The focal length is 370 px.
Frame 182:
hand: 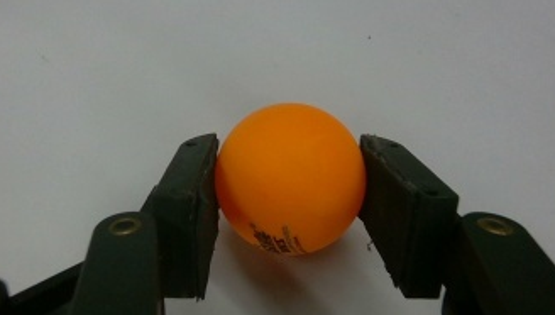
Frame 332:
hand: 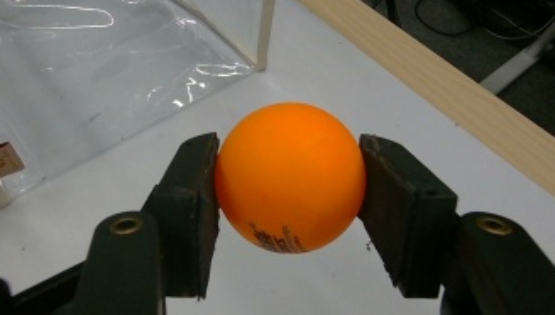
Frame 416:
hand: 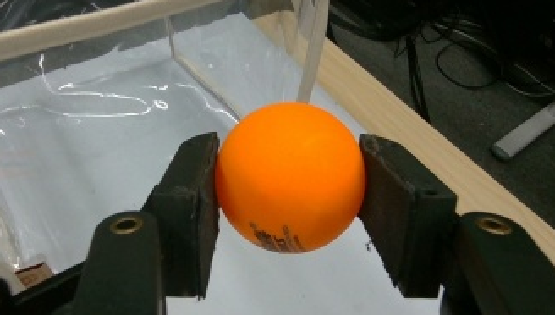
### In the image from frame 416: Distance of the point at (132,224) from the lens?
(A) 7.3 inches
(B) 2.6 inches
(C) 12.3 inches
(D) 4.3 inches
B

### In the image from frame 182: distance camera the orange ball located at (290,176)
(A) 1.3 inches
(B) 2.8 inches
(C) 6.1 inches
B

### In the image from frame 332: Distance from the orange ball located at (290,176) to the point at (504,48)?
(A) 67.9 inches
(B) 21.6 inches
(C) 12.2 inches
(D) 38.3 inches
A

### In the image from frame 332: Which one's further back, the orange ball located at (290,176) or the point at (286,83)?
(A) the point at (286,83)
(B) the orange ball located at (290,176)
A

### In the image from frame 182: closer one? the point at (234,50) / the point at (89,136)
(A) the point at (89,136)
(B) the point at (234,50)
A

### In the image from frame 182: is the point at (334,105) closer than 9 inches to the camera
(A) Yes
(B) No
A

